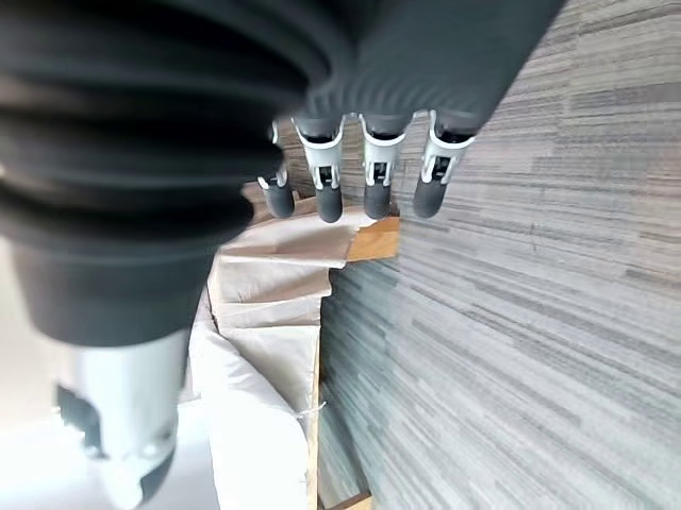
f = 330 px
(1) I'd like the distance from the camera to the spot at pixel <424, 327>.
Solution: It's roughly 96.5 cm from the lens.
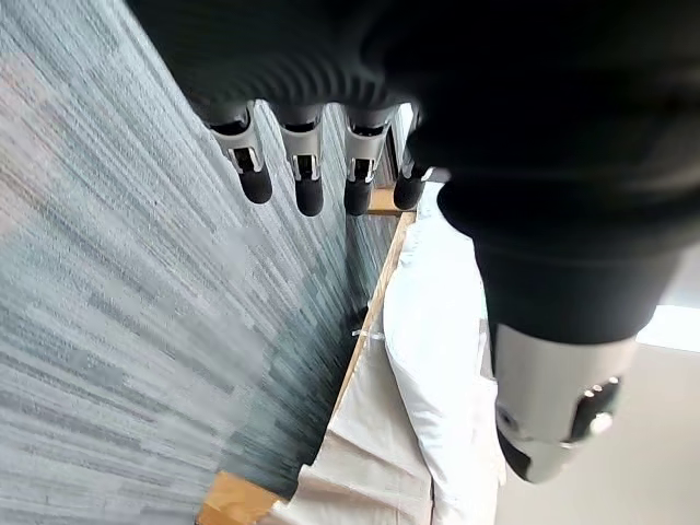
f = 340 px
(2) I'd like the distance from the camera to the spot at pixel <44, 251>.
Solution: It's roughly 50.8 cm from the lens.
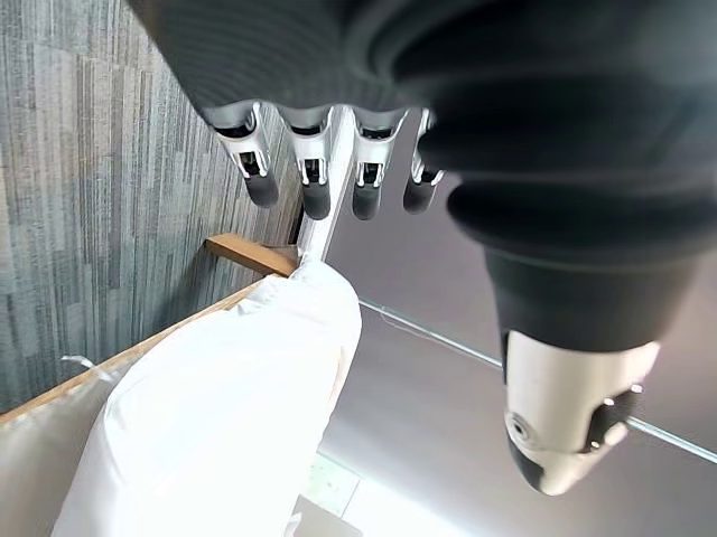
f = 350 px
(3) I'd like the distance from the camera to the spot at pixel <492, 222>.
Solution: It's roughly 7.3 cm from the lens.
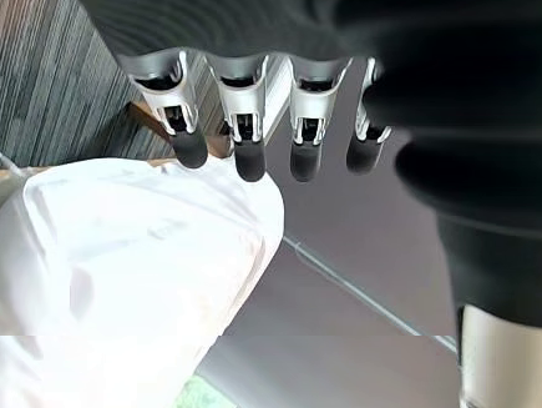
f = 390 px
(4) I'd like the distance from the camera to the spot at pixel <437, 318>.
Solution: It's roughly 153.1 cm from the lens.
